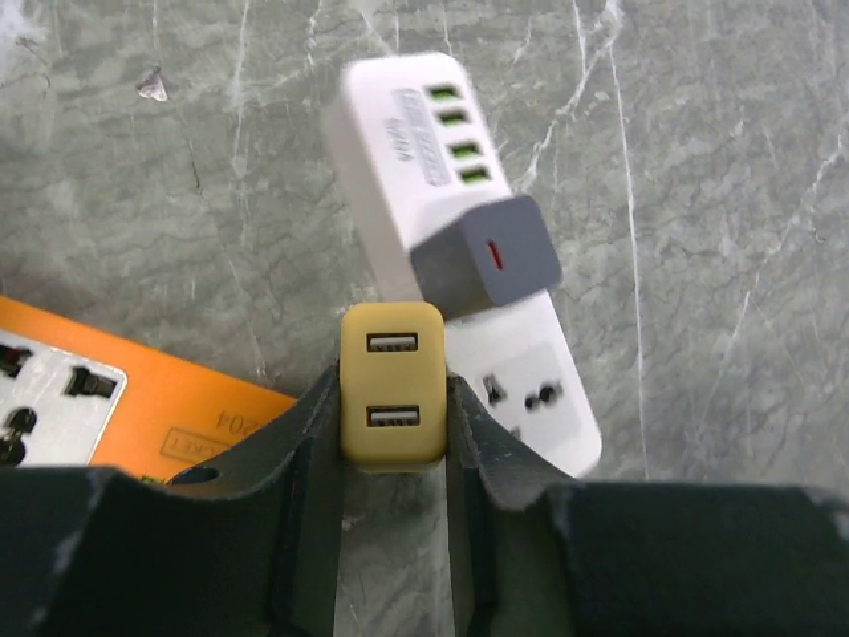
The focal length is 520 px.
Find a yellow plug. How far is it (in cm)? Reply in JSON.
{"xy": [393, 384], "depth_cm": 12.4}
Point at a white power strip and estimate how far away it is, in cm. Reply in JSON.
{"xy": [414, 155], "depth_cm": 17.6}
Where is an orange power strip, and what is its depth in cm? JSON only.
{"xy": [181, 412], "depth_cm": 13.3}
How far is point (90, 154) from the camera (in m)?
0.161
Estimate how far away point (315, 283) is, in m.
0.184
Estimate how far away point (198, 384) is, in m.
0.136
